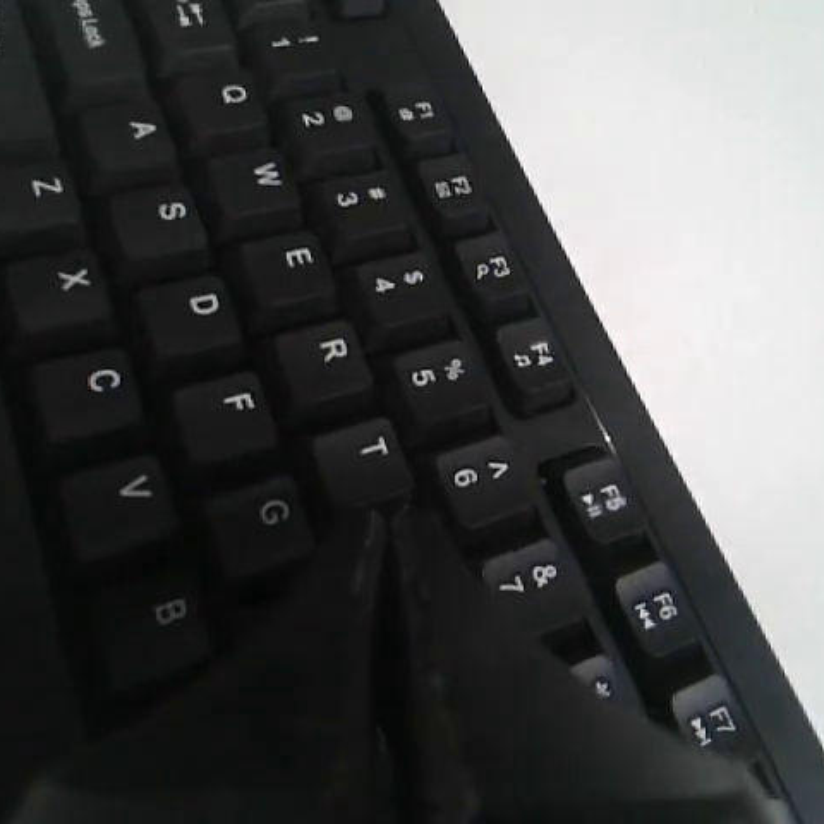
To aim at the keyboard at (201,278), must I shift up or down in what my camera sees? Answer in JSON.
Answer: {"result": "up"}
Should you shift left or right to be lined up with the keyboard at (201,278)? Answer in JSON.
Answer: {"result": "left"}
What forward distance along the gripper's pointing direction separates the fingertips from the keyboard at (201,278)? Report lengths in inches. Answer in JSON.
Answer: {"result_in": 1.7}
